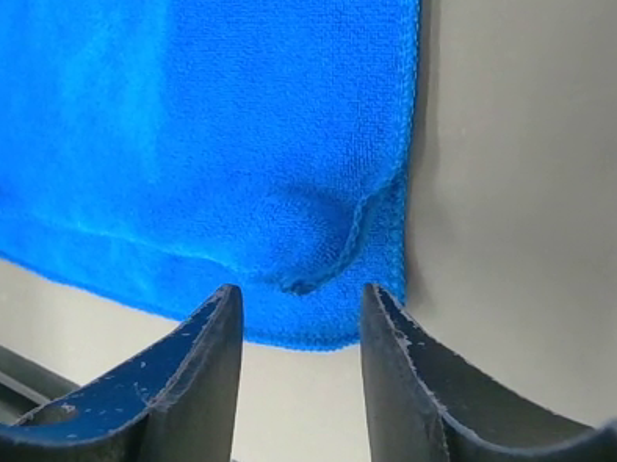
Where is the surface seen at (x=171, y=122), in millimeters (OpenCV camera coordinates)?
(-50, -40, 225)

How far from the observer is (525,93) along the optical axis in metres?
0.155

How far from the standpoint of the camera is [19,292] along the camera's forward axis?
33.4 centimetres

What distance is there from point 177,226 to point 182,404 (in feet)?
0.519

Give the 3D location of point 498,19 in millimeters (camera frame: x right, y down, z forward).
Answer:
(49, -54, 155)

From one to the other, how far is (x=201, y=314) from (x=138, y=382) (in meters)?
0.031

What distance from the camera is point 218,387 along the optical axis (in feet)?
0.341

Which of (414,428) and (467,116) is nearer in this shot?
(414,428)

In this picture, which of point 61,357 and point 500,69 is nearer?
point 500,69

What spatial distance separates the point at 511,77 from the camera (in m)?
0.156

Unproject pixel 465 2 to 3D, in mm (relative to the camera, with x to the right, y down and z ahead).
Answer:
(41, -60, 158)

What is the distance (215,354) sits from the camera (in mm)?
102

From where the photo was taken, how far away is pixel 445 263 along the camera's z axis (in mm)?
179

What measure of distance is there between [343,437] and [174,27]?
6.15 inches

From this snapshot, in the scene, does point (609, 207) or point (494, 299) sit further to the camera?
point (494, 299)

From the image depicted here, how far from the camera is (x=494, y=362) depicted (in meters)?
0.177

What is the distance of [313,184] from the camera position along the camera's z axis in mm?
193

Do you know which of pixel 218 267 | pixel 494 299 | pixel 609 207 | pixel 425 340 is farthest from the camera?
pixel 218 267

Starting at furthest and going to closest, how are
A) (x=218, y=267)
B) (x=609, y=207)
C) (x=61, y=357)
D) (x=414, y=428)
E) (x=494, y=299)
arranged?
(x=61, y=357) > (x=218, y=267) > (x=494, y=299) > (x=609, y=207) > (x=414, y=428)

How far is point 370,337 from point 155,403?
2.27 inches

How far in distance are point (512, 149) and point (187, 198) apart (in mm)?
120

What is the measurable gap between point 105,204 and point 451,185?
153mm

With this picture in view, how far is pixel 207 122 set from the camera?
0.711 feet
